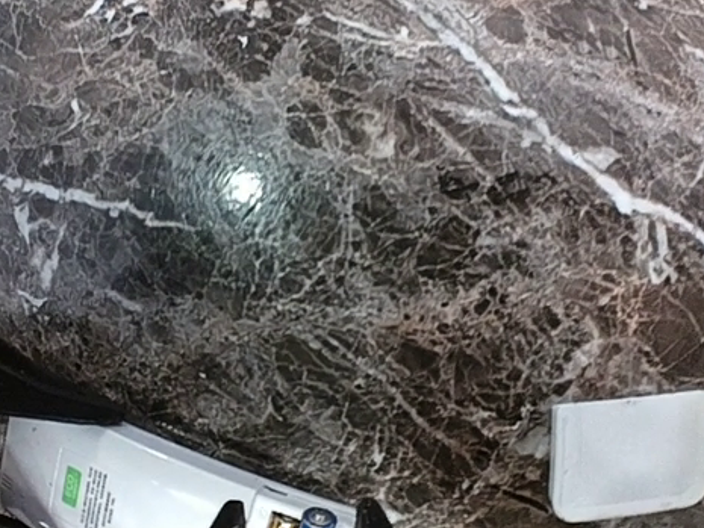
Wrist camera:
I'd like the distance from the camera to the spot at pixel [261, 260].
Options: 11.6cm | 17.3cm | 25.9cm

17.3cm

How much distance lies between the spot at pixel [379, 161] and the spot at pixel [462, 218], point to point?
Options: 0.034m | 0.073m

0.034m

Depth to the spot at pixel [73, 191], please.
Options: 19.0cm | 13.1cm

19.0cm

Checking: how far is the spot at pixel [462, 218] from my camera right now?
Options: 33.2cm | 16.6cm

16.6cm

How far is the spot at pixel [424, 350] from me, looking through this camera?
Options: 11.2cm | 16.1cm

16.1cm

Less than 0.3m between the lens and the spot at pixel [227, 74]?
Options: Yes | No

Yes

